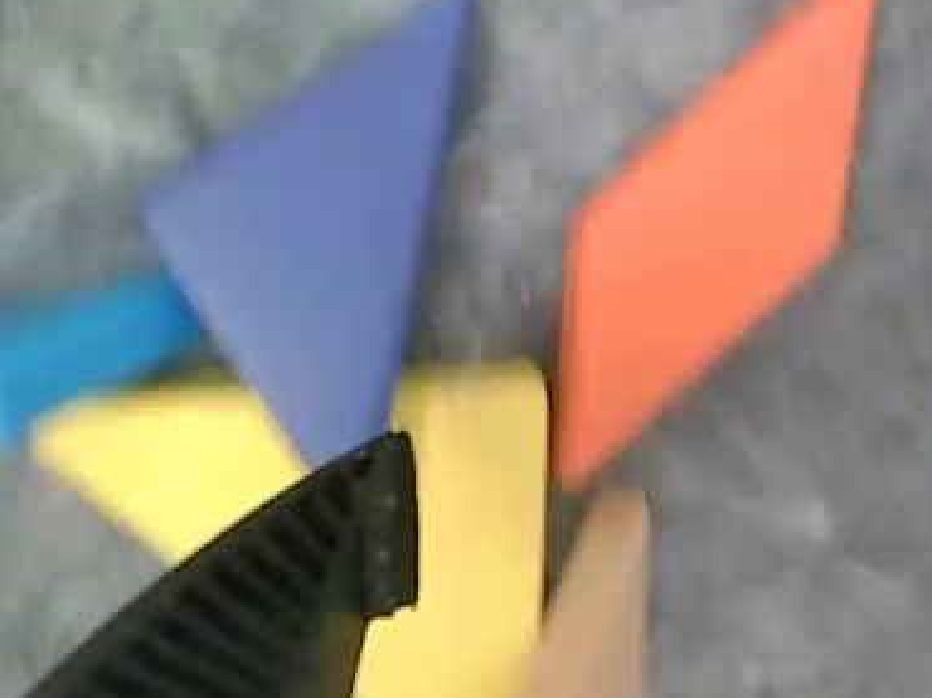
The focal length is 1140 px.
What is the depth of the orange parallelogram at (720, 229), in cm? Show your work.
True size ~ 2.8 cm
Edge pixels: (643, 146), (783, 298)
Apparent size = sqrt((783 - 643)**2 + (298 - 146)**2) = 207 px
Distance = focal length * true size / apparent size = 1140 * 2.8 / 207 = 15.4 cm
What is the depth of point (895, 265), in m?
0.17
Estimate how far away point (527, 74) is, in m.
0.15
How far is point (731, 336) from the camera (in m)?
0.15
